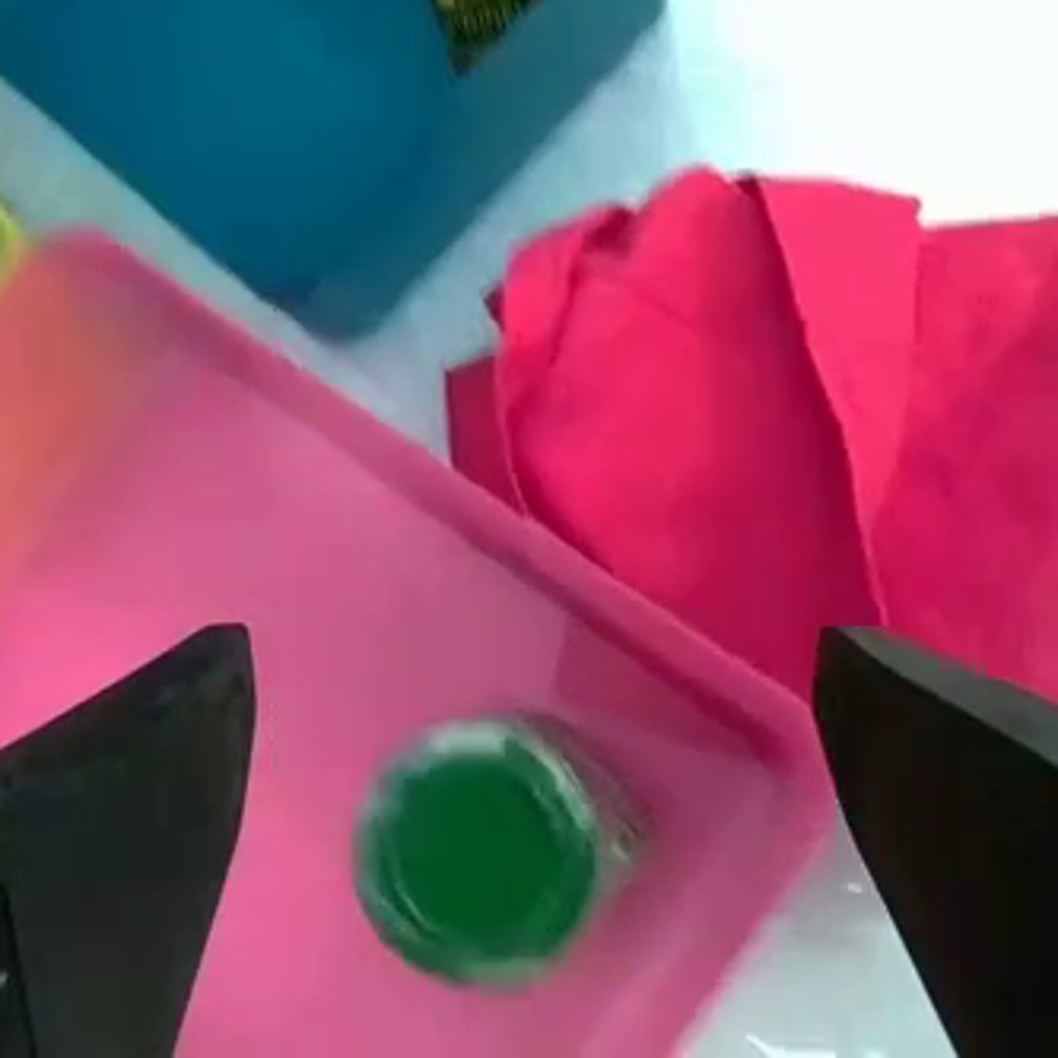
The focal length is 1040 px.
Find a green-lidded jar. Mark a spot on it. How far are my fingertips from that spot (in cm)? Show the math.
Where the fingertips would meet: at (542, 667), depth: about 10.9 cm
Green-lidded jar: at (478, 846), depth: about 17.9 cm
Forward = object depth - fingertip depth = 17.9 - 10.9 = 7.0 cm
Right of the fingertips: about -0.4 cm
Down from the fingertips: about 4.3 cm
Straight-line distance = sqrt(forward^2 + right^2 + down^2) = sqrt(7.0^2 + (-0.4)^2 + 4.3^2) = 8.2 cm
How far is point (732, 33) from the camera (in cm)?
33.7
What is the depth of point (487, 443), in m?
0.281
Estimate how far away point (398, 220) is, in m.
0.292
